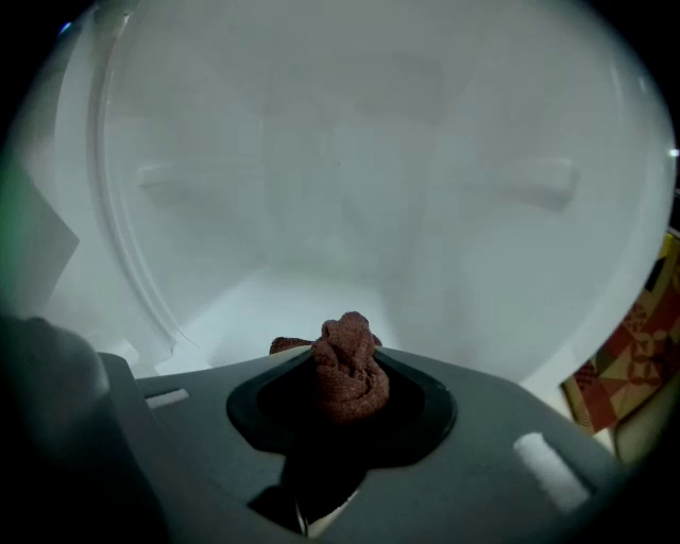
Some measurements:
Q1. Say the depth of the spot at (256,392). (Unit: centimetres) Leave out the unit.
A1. 4.8

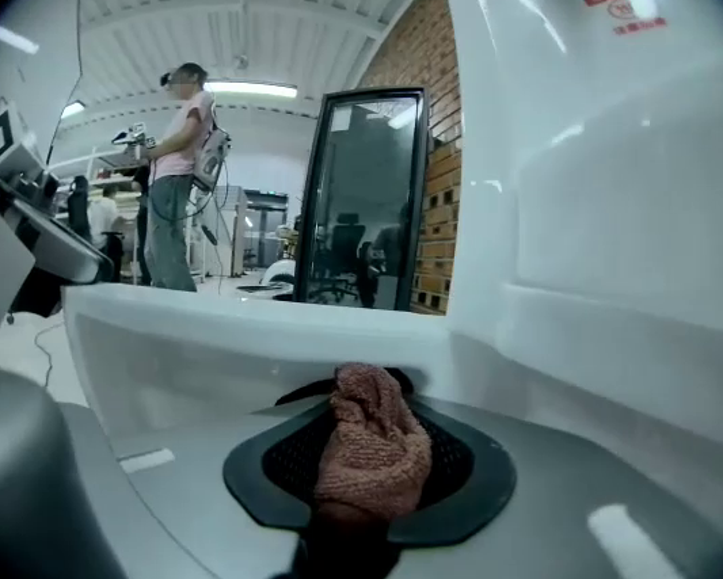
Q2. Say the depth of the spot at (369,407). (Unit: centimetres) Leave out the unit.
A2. 7.7

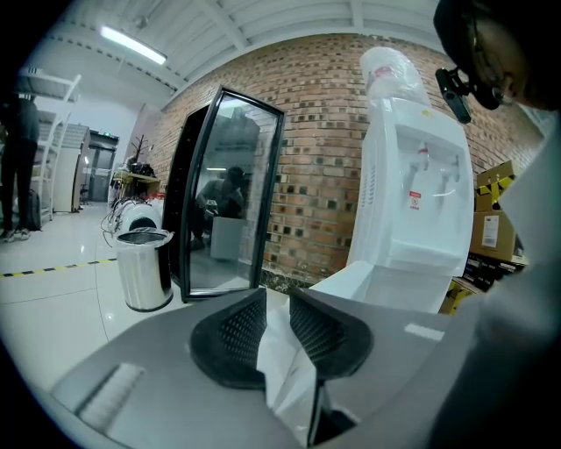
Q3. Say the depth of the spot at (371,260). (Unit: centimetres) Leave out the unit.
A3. 26.2

